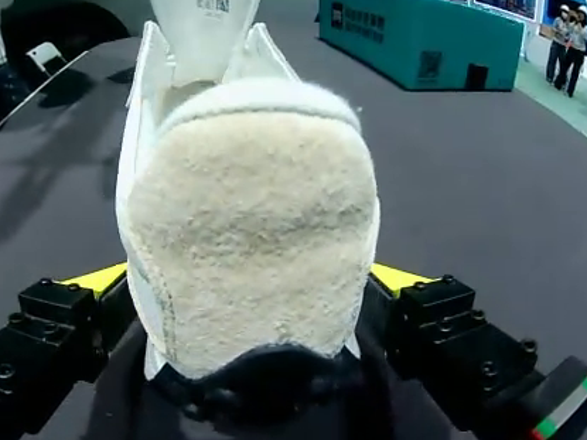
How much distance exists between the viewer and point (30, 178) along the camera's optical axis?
7.82 inches

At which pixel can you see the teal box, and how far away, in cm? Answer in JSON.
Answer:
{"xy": [417, 33], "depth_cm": 32.2}

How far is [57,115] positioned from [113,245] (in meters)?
0.288

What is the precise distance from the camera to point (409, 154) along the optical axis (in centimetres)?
25.5

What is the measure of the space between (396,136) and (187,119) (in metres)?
0.272

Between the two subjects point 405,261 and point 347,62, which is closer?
point 405,261

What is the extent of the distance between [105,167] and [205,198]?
0.750 ft

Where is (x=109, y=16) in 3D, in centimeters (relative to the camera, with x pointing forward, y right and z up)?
(161.9, -142.2, 156.0)

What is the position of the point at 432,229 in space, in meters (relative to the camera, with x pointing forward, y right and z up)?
(0.191, 0.095, -0.010)

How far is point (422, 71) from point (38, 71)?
1750 mm

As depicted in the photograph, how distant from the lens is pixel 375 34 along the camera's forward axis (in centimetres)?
40.5

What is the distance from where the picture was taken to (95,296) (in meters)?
0.074

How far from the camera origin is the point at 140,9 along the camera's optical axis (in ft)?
5.524

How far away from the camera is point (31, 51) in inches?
38.56

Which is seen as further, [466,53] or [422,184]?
[466,53]

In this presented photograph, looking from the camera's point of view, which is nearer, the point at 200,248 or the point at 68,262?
the point at 200,248

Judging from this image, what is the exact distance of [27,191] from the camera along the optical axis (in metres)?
0.187

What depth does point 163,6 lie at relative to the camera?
0.119m
